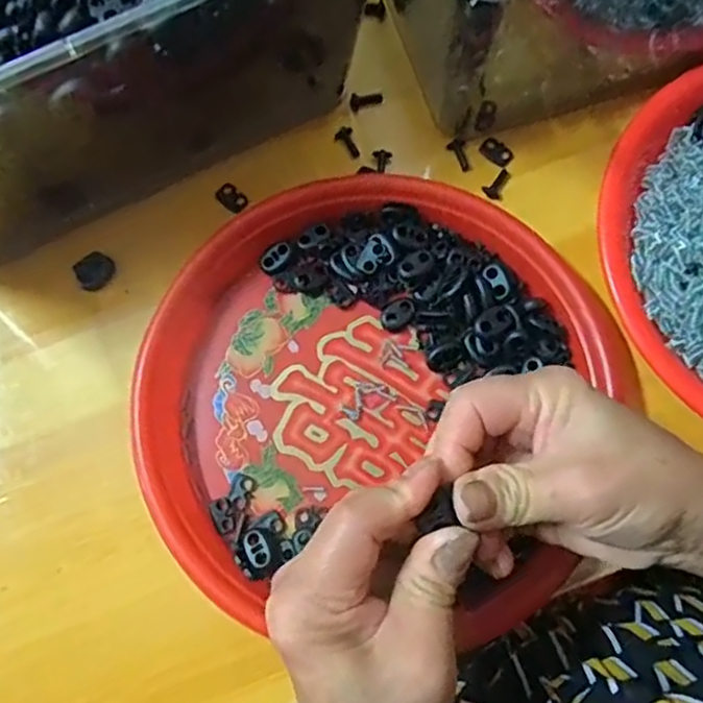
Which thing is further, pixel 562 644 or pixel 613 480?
pixel 562 644

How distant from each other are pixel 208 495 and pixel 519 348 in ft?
0.584

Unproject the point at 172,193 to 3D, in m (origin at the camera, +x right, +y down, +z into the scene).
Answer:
(-0.106, -0.094, 0.392)

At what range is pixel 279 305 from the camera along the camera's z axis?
36.4 centimetres

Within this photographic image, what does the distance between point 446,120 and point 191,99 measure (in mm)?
148

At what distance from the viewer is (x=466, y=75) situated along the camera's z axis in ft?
1.215

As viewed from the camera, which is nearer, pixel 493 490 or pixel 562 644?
pixel 493 490

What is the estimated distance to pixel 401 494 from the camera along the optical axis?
0.777ft

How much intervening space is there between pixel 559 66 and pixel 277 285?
196mm

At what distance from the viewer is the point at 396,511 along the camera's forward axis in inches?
9.22

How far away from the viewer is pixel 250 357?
358 mm

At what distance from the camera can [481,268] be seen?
35.5 centimetres

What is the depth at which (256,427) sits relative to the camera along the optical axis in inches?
13.75

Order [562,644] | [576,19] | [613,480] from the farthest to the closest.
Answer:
1. [576,19]
2. [562,644]
3. [613,480]

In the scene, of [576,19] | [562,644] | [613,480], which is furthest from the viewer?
[576,19]

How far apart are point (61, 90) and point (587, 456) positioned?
25.5 cm

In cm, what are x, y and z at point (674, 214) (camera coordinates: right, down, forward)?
(17.3, -7.4, 35.5)

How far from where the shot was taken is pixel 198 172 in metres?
0.397

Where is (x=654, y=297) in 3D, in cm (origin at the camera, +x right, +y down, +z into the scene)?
(15.8, -2.8, 34.5)

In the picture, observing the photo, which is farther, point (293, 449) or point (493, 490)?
point (293, 449)

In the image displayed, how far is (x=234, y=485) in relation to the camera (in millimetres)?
342

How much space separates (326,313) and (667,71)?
23.2 centimetres

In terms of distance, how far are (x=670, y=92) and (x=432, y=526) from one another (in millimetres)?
285
